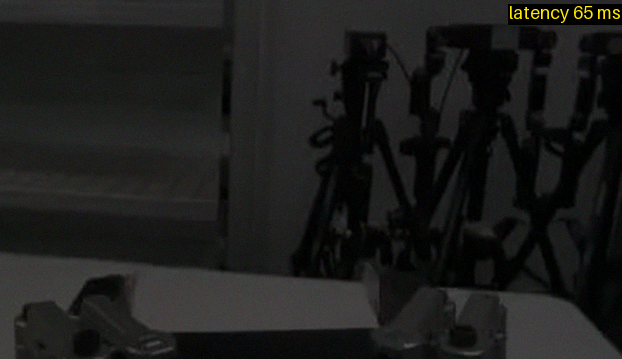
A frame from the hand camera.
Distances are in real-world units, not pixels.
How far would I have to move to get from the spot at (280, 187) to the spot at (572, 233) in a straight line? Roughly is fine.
roughly 71 centimetres
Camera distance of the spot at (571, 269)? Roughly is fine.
roughly 154 centimetres
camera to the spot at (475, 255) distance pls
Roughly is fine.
roughly 127 centimetres
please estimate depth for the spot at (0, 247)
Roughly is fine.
roughly 145 centimetres
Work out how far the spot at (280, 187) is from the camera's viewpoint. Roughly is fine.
roughly 159 centimetres
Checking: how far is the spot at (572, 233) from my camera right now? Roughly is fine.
roughly 136 centimetres
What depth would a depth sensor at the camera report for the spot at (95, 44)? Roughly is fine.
roughly 137 centimetres
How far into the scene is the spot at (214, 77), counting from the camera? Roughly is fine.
roughly 139 centimetres
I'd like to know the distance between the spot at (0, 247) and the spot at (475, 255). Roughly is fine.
roughly 118 centimetres
